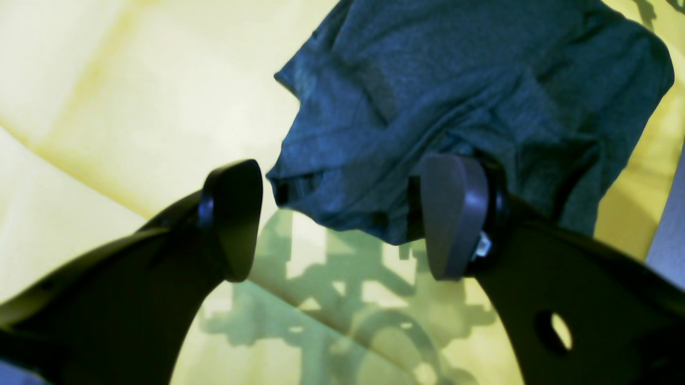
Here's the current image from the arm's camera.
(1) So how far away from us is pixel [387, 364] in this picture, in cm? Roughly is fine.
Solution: 18 cm
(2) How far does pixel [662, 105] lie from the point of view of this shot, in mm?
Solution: 218 mm
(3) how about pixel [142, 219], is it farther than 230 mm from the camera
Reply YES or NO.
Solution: NO
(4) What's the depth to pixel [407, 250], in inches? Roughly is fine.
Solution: 7 in
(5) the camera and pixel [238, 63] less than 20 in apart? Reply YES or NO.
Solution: YES
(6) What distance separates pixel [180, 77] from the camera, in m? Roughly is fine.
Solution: 0.20 m
